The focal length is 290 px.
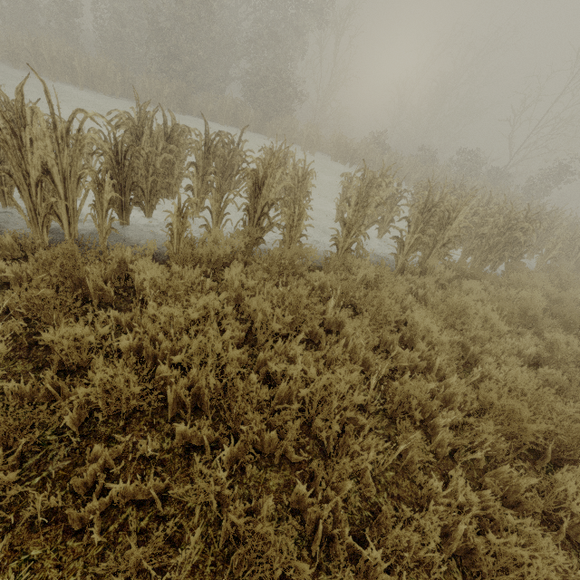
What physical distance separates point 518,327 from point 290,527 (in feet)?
19.3

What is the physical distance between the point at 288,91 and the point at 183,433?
2472 cm

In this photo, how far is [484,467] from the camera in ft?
10.2

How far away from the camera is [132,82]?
19047 mm

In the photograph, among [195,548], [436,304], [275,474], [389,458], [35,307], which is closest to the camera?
[195,548]

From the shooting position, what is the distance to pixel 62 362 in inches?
106

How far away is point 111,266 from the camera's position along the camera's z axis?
139 inches

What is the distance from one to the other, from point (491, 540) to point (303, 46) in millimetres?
28448

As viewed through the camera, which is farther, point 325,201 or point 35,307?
point 325,201

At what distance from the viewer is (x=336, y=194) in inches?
502

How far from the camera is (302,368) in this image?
10.8 ft

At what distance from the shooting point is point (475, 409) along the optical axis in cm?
341

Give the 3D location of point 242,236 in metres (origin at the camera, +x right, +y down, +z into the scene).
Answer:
(-0.80, -0.90, 4.90)

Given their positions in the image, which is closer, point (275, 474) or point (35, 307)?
point (275, 474)

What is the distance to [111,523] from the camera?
6.41ft

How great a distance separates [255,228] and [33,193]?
10.0ft

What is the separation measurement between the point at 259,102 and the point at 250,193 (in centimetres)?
2114

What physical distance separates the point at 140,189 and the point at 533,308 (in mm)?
8209

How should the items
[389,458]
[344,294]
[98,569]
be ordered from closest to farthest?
[98,569] → [389,458] → [344,294]

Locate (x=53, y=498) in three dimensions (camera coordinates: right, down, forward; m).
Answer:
(-1.57, 1.39, 1.92)

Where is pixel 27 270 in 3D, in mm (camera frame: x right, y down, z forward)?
(-3016, -224, 3334)

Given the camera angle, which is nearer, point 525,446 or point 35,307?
point 35,307

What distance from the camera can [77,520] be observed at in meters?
1.84
